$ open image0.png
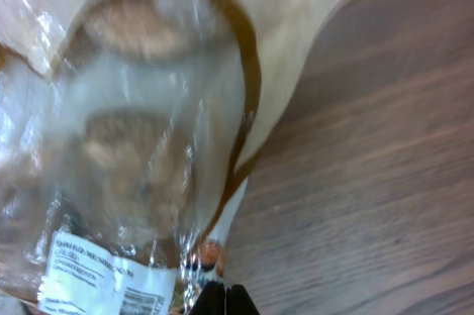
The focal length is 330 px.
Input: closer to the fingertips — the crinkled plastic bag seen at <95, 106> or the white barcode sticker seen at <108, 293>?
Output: The white barcode sticker.
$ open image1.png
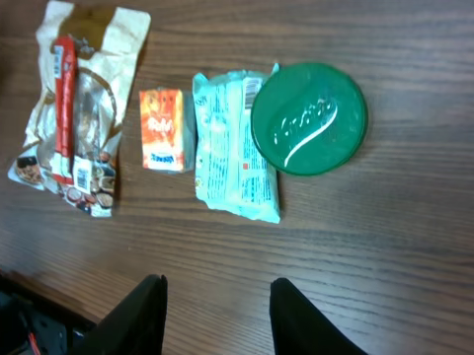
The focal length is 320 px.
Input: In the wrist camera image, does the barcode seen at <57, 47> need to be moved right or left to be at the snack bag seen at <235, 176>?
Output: Right.
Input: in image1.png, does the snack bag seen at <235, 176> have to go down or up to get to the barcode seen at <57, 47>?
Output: Up.
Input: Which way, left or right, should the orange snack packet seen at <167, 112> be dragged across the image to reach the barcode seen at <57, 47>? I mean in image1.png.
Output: Left.
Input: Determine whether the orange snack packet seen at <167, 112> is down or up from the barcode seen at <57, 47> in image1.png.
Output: Down.
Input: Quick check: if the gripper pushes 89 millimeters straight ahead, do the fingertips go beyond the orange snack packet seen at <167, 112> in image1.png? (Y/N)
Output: N.
